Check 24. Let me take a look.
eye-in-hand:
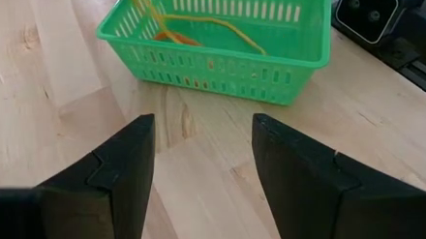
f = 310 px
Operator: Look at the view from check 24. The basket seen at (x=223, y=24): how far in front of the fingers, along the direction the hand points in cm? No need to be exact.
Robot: 19 cm in the pointing direction.
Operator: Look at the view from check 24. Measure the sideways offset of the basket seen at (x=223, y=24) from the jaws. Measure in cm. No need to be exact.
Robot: 3 cm to the right, roughly.
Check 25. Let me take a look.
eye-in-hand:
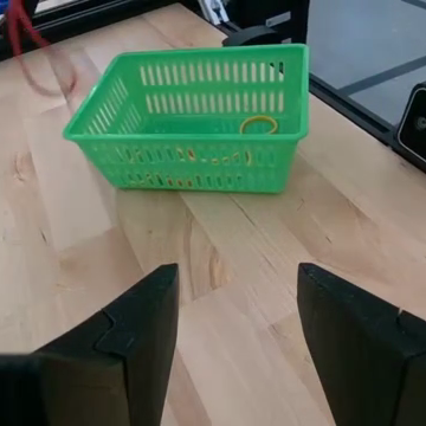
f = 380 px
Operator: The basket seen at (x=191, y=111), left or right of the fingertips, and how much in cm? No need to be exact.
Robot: Approximately 2 cm to the left.
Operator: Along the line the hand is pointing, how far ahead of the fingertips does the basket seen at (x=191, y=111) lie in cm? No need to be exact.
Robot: Something like 24 cm.
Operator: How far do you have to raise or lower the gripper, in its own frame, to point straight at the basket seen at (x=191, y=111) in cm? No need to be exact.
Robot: Moving 3 cm up aligns it.
